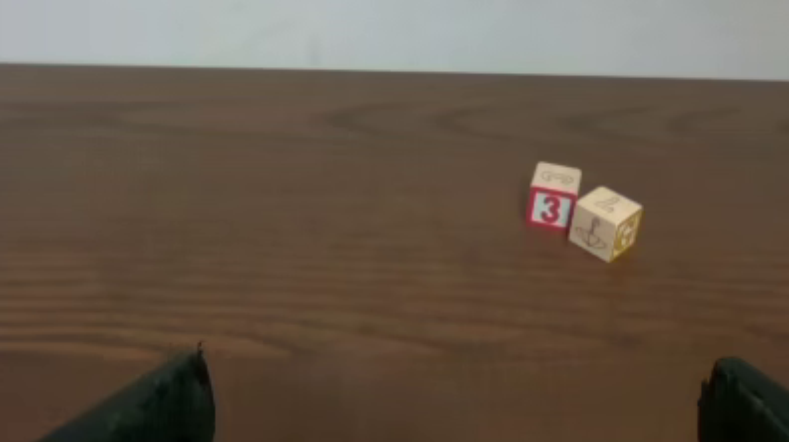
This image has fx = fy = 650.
Would swinging the camera left bring the red-faced cube at (554,188) closer to the middle of the image?
=> no
When the whitish block at (602,231) is dragged toward the photo's centre, which side of it trails, right or left?
=> right
If the robot shifts sideways to the camera's left, does it go away from or toward the whitish block at (602,231)?
=> away from
